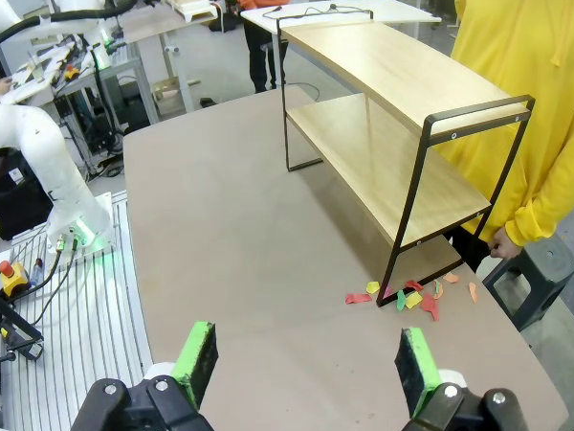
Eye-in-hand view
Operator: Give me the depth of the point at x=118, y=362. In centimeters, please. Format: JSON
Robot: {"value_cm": 60.5}
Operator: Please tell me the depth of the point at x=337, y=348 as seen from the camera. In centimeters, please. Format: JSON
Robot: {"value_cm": 51.0}
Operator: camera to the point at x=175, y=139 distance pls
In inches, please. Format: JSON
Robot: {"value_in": 40.1}
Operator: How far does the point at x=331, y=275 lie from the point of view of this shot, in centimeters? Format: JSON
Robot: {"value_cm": 60.1}
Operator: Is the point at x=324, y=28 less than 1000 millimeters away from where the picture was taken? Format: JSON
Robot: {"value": true}
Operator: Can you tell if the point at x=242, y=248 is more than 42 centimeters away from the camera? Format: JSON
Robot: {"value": true}
